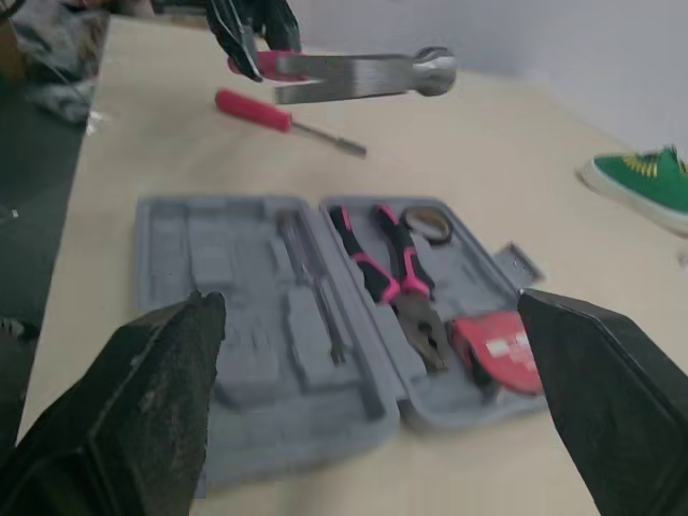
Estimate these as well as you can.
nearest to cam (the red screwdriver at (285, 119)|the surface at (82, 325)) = the surface at (82, 325)
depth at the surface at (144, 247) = 25 centimeters
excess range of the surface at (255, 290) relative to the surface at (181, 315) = 18 centimeters
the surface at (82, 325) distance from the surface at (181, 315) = 18 centimeters
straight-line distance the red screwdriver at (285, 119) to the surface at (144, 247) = 24 centimeters
